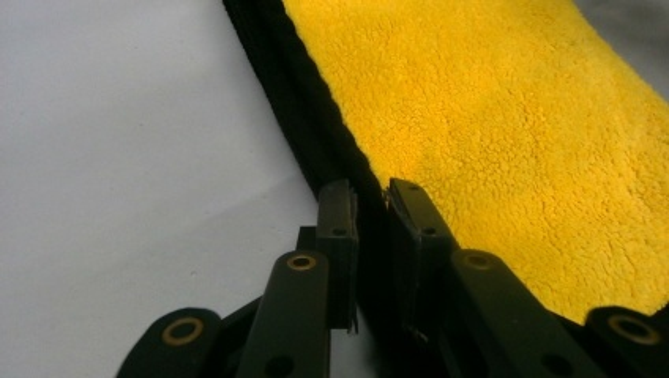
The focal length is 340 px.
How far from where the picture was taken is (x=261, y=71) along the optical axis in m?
0.13

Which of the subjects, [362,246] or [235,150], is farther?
[235,150]

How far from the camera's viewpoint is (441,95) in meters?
0.14

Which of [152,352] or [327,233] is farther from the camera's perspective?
[327,233]

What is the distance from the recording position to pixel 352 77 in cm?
13.4

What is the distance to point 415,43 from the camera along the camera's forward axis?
152mm

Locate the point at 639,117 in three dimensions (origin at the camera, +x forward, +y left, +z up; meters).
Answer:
(0.152, -0.136, 0.032)

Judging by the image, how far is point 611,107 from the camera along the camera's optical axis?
15.3 centimetres

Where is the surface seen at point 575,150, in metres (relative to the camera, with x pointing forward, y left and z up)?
(0.136, -0.096, 0.016)

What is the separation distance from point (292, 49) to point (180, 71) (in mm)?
45

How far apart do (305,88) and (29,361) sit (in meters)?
0.11

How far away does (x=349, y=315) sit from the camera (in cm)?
7.8

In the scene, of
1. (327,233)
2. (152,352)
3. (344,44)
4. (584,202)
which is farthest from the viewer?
(344,44)

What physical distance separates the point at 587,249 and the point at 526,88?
0.246 ft

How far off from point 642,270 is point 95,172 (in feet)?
0.60

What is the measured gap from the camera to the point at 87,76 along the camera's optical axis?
127 mm

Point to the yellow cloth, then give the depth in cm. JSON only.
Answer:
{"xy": [488, 125], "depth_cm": 13.4}

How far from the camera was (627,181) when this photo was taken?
0.13 m
